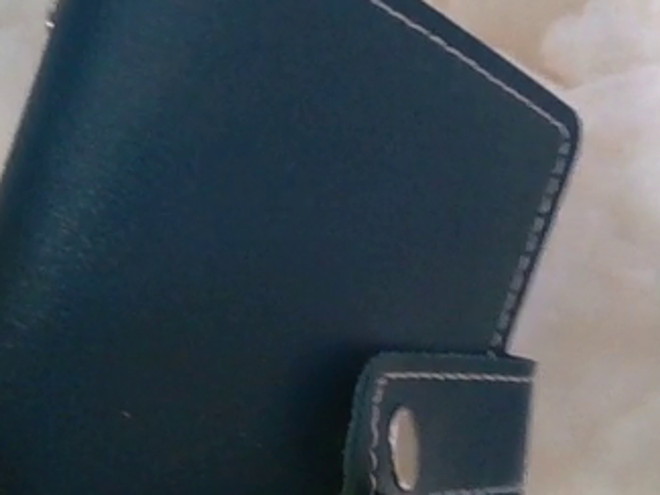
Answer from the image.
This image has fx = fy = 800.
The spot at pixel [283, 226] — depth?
Roughly 8.7 centimeters

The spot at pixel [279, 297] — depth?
Roughly 8.9 centimeters

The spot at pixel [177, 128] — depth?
Roughly 7.8 centimeters

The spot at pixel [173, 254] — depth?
Roughly 8.1 centimeters

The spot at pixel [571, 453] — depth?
Roughly 14.8 centimeters

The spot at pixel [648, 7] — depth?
Roughly 15.2 centimeters

